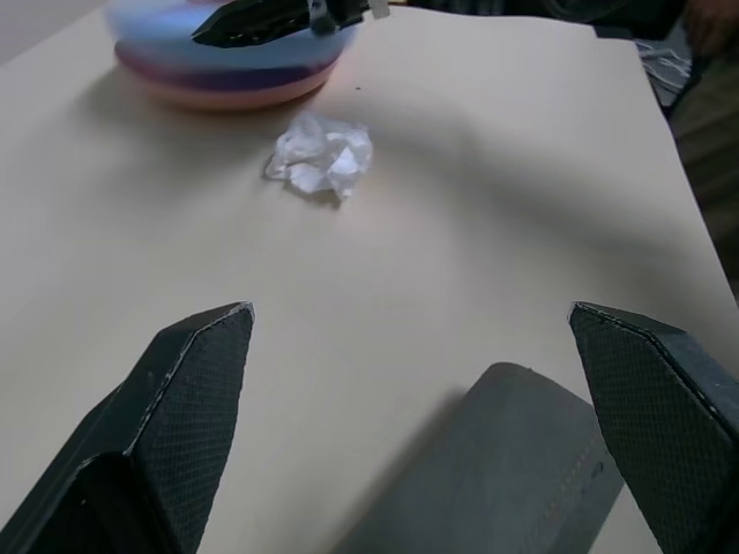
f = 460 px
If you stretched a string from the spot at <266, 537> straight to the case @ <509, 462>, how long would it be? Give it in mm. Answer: 93 millimetres
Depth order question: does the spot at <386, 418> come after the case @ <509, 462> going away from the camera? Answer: Yep
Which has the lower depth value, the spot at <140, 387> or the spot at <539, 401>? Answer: The spot at <140, 387>
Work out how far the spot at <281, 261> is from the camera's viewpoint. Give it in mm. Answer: 262 millimetres
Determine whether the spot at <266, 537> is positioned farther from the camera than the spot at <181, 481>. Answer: Yep
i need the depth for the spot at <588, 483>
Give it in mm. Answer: 149 millimetres
